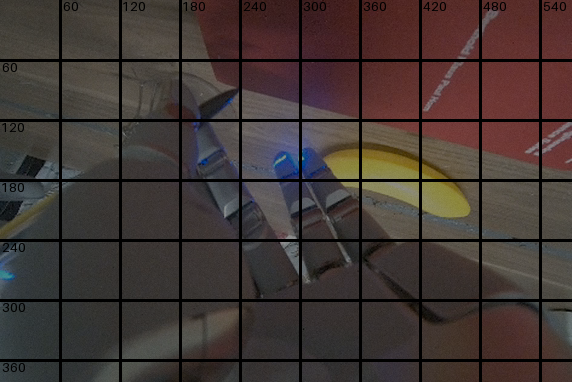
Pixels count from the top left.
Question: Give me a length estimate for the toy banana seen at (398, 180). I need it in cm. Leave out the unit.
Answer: 14.1

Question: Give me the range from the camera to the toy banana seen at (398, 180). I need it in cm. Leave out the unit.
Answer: 24.8

